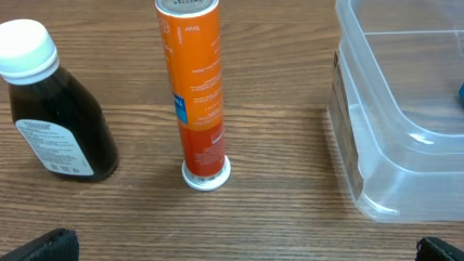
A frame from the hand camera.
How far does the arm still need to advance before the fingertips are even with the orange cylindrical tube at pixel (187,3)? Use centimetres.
8.6 centimetres
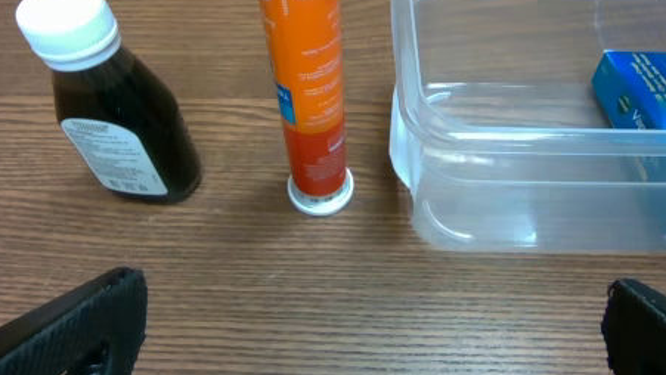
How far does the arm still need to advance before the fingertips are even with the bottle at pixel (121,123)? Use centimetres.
10.9 centimetres
